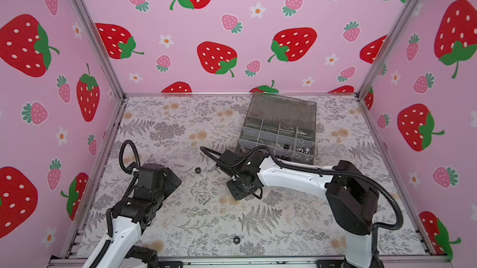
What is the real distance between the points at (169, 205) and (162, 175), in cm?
27.1
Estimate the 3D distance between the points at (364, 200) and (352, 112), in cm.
75.6
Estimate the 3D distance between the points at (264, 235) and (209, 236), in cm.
18.2
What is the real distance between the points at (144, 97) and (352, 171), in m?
0.998
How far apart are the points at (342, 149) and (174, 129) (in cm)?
71.0
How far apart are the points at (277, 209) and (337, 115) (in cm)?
54.1
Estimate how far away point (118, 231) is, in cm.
52.4
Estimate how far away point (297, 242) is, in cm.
81.5
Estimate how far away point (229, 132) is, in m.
1.096
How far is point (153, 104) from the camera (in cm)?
119.7
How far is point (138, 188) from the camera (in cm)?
63.2
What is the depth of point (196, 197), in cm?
90.8
